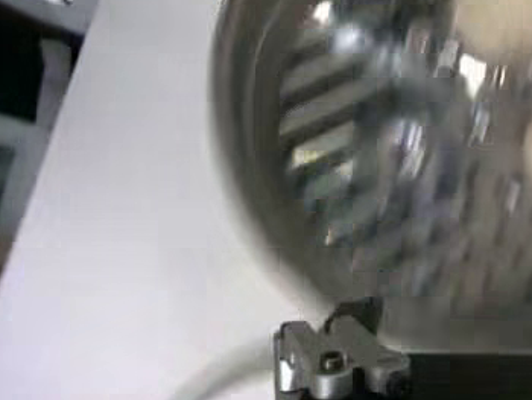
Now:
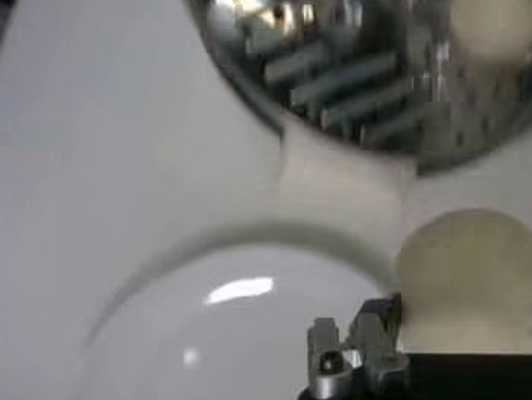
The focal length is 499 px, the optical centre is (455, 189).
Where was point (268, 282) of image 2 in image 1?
hidden
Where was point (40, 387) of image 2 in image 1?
out of view
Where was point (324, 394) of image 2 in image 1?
on the gripper
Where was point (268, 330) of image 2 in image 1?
out of view
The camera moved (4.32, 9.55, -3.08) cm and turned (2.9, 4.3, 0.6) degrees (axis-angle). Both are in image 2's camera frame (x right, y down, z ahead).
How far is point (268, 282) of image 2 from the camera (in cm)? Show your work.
Match in image 1: hidden, so can't triangulate
Depth ≈ 46.5 cm
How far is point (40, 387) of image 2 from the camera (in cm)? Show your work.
Match in image 1: out of view, so can't triangulate
Depth ≈ 41.4 cm
